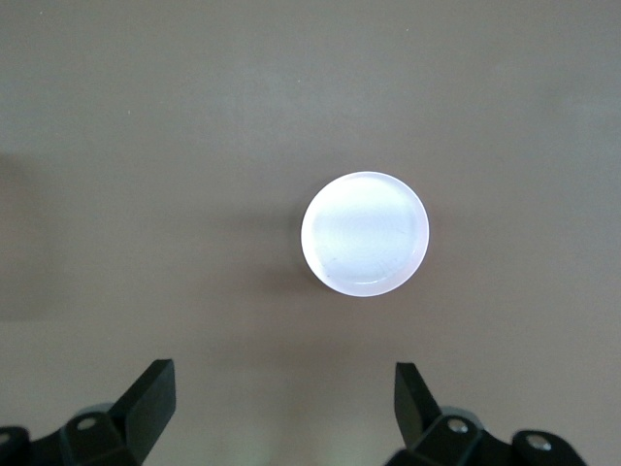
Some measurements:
how should u move the fingers to reach the white plate at <365, 225> (side, height, depth)
A. 9.2 cm to the right, 2.7 cm down, 39.6 cm forward B. 9.2 cm to the left, 2.7 cm down, 39.6 cm forward C. 9.2 cm to the left, 2.7 cm up, 39.6 cm forward D. 9.2 cm to the right, 2.7 cm up, 39.6 cm forward
D
